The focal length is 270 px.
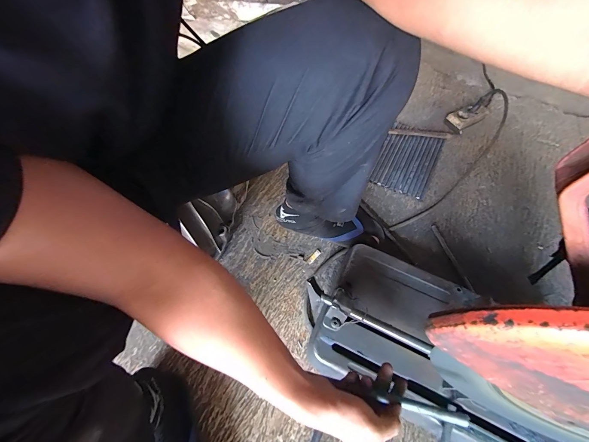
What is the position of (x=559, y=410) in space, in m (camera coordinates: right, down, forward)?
(0.214, 0.153, 0.221)

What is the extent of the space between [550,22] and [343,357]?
18.56 inches

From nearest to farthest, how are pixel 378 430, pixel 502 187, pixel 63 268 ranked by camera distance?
pixel 63 268 → pixel 378 430 → pixel 502 187

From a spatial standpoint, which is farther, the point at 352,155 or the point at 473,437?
the point at 473,437

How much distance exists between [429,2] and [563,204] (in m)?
0.181

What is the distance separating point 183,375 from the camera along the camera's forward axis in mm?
498

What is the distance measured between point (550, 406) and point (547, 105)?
1.208m

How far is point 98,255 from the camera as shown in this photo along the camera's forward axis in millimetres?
185

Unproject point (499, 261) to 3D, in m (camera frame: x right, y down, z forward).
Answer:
(0.492, 0.097, 0.657)

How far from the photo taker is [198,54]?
0.292 metres

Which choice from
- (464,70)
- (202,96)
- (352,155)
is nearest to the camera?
(202,96)

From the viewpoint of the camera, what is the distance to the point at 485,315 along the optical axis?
0.206 m

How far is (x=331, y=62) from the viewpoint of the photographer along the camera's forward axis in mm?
271

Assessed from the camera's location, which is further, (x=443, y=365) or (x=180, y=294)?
(x=443, y=365)

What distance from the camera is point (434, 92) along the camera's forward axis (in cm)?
101.1

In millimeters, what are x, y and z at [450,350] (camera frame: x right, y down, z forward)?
(137, 113, 239)

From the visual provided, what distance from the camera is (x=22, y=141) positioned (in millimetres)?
158

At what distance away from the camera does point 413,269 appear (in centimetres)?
57.5

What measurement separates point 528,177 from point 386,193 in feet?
1.493

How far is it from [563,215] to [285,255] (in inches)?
19.85

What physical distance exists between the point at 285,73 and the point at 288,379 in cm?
31.5

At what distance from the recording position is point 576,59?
0.176m

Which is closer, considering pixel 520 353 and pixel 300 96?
pixel 520 353
